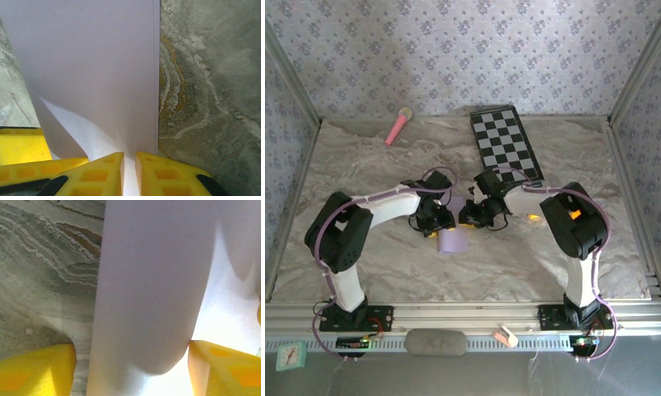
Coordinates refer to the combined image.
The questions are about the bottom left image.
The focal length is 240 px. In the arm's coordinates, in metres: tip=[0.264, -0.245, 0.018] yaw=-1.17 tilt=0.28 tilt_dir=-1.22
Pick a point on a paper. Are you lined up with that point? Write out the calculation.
Paper: pixel (172, 237)
Where the gripper would land: (128, 353)
Error right in the picture ≈ 0.015 m
Error up in the picture ≈ 0.046 m
Picture right, in the arm's axes = (cos(yaw), sin(yaw)) = (cos(-1.17), sin(-1.17)) = (0.390, -0.921)
Picture up, in the arm's axes = (-sin(yaw), cos(yaw)) = (0.921, 0.390)
Move = error right × picture right + error up × picture up = 0.015 × (0.390, -0.921) + 0.046 × (0.921, 0.390) = (0.048, 0.004) m
New position = tip + move = (0.264, -0.245) + (0.048, 0.004) = (0.312, -0.241) m
Distance to move = √(0.048² + 0.004²) = 0.048 m
Lined up (within 0.02 m)? 0.048 ≥ 0.02, so no
